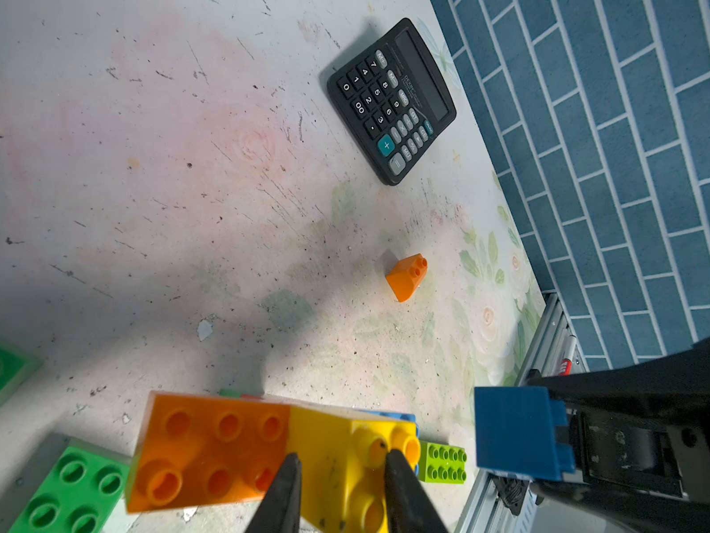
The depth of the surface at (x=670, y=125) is 44.9 centimetres.
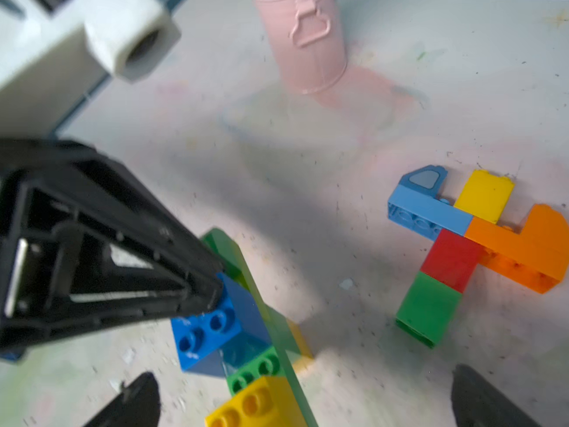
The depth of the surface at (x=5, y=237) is 10.1 centimetres.
